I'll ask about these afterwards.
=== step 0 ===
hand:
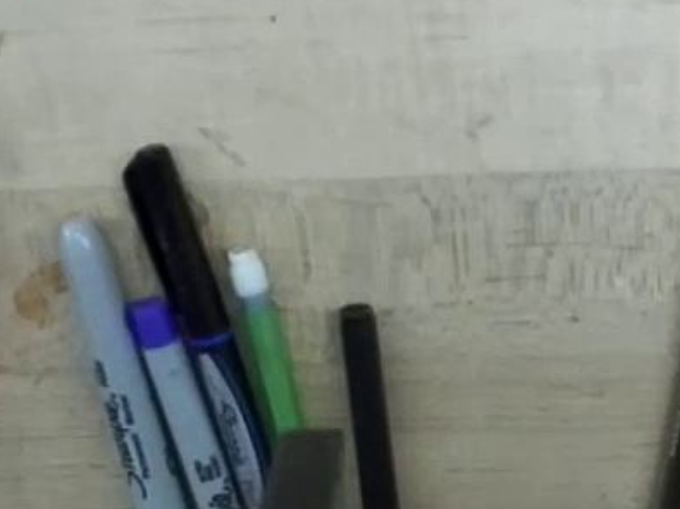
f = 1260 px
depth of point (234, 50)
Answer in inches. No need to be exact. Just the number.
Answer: 11
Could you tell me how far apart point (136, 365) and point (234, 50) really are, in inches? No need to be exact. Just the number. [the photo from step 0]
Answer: 3
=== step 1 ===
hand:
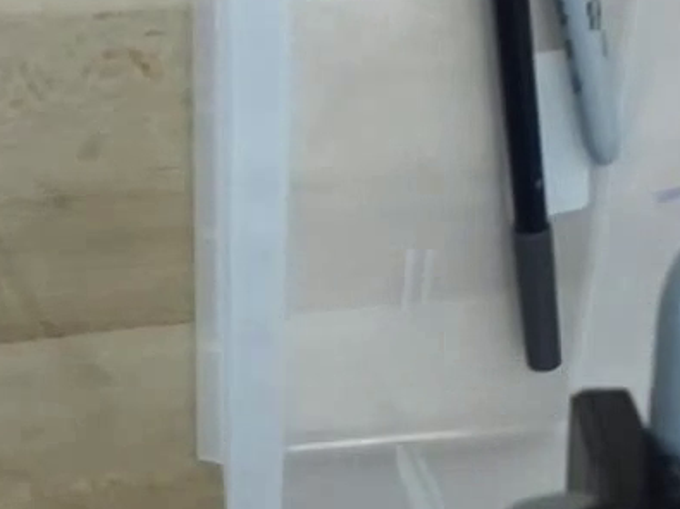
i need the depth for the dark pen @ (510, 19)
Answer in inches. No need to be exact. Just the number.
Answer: 14
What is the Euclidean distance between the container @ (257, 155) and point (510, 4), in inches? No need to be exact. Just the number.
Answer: 5
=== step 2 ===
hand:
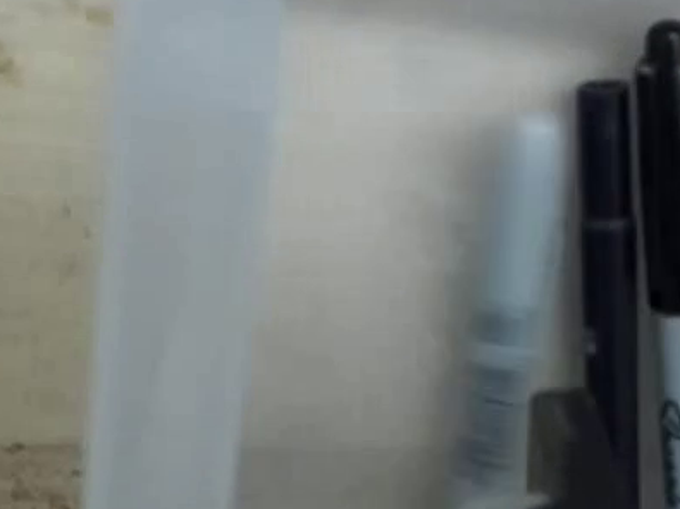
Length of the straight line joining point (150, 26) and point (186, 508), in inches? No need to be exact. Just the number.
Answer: 4
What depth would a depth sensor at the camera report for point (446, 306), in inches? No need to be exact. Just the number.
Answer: 9
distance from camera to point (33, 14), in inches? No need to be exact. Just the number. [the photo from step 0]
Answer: 11
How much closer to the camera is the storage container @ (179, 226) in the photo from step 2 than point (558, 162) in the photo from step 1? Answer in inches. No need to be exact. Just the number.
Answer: 6
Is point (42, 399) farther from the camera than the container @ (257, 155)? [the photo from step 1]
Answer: yes
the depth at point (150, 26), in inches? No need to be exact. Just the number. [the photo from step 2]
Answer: 8
